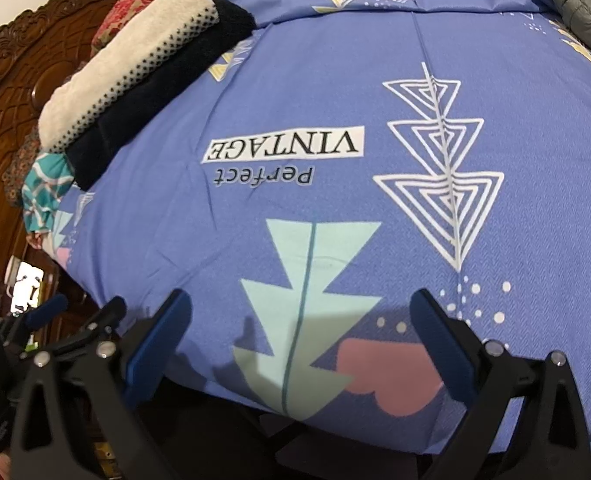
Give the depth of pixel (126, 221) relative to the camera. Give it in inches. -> About 11.9 inches
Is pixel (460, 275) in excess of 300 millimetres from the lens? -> No
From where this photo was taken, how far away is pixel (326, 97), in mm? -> About 255 millimetres
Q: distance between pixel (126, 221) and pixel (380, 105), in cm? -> About 33.3 centimetres
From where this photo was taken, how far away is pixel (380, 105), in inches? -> About 8.9 inches
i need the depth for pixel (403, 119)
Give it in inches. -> About 8.3 inches
